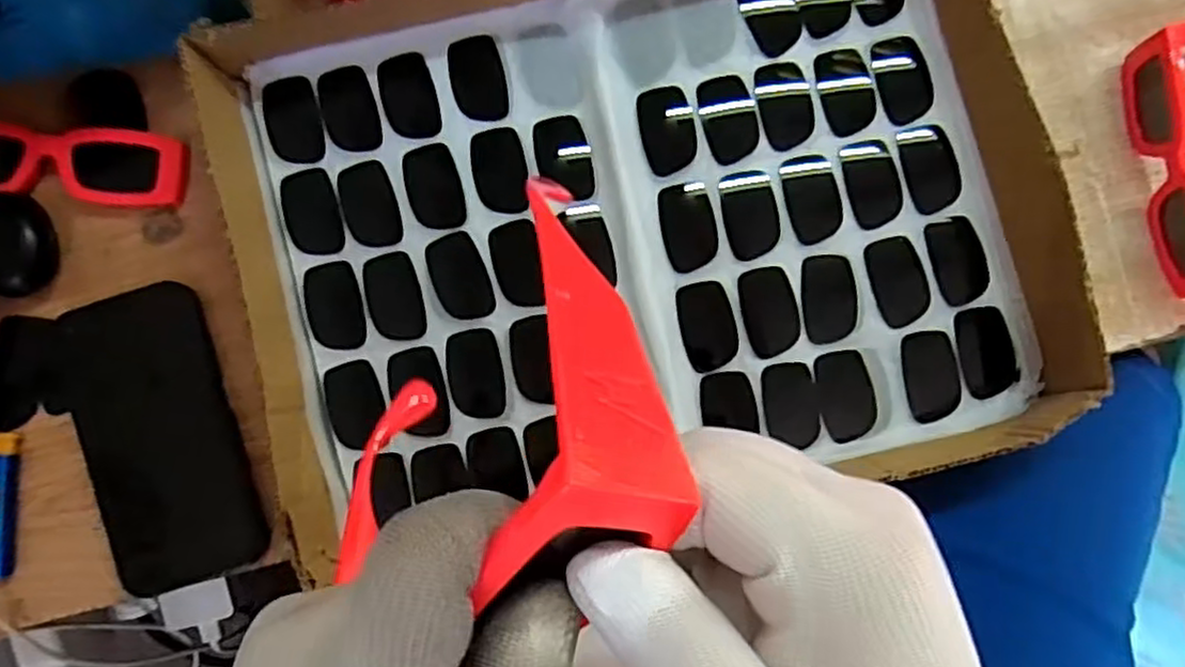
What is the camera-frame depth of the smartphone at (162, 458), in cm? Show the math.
Edges: (113, 297), (204, 582)
Actual size across the view ≈ 16.8 cm
Size in the image = √((204 − 113)² + (582 − 297)²) = 299 px
Focal length ≈ 750 px
Distance from the camera = focal length × actual size ÷ size in the image = 750 × 16.8 ÷ 299 = 42.1 cm
